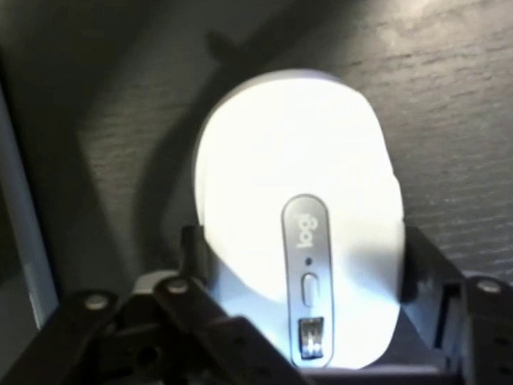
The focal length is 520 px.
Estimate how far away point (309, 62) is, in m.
0.17
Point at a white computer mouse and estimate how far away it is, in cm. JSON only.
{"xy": [294, 180], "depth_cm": 14.4}
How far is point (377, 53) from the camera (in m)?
0.17
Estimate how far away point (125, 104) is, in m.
0.18
